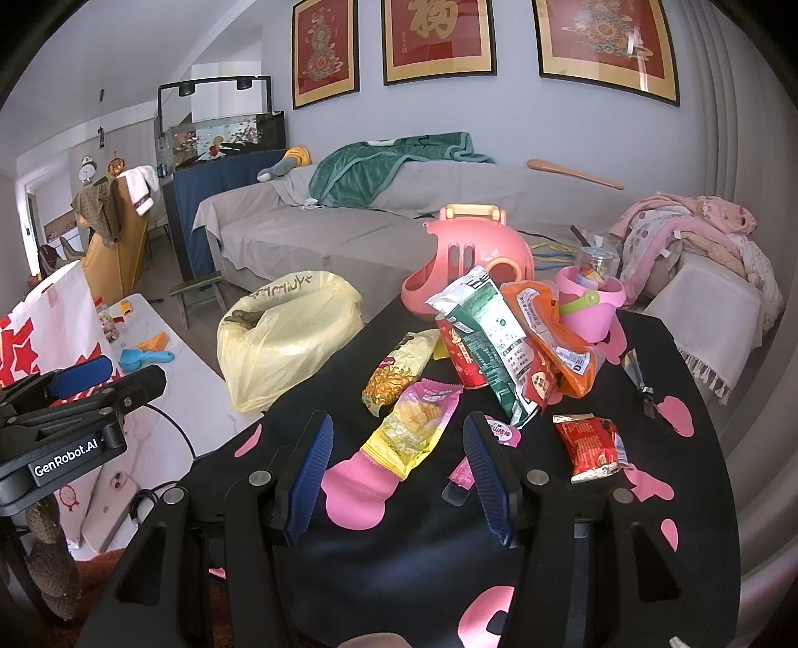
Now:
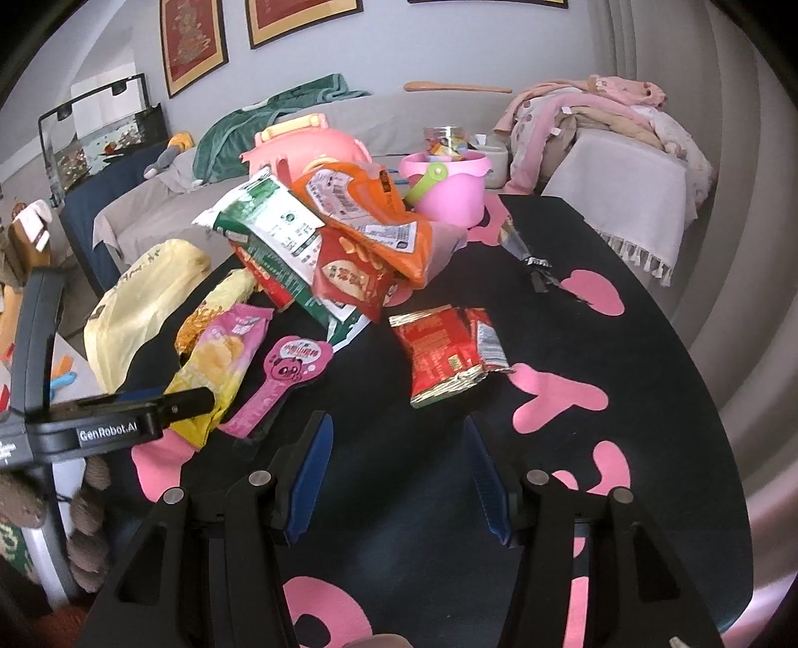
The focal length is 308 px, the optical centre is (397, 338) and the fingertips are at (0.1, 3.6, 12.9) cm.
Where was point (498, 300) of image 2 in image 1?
[620, 415]
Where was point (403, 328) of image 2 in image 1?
[565, 426]
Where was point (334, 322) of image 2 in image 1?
[519, 412]
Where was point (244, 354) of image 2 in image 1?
[442, 418]
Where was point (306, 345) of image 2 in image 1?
[499, 425]
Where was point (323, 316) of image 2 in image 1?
[509, 405]
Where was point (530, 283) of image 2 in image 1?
[641, 406]
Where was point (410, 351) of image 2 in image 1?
[573, 445]
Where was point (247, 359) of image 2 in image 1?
[444, 423]
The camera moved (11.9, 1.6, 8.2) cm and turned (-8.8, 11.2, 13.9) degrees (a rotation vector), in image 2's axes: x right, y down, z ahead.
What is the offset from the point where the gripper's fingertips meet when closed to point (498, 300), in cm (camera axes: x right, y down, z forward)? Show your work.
Match in image 1: (620, 415)
Lens distortion: too large to triangulate
Depth by eye ≈ 24.7 cm
Right of the camera ≈ 8.5 cm
Down from the camera ≈ -3.2 cm
Offset = (right, down, depth) - fingertips = (8.5, -3.2, 24.7) - (0.1, 3.6, 12.9) = (8.4, -6.8, 11.8) cm
Between the fingers? no
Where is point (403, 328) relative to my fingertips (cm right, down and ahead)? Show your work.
Match in image 1: (565, 426)
Lens distortion: too large to triangulate
Depth by eye ≈ 21.7 cm
Right of the camera = (x - centre x) × depth / focal length = (403 - 397) × 21.7 / 308 = 0.4 cm
Down from the camera = (y - centre y) × depth / focal length = (328 - 338) × 21.7 / 308 = -0.7 cm
Offset = (right, down, depth) - fingertips = (0.4, -0.7, 21.7) - (0.1, 3.6, 12.9) = (0.3, -4.3, 8.8) cm
Between the fingers? no
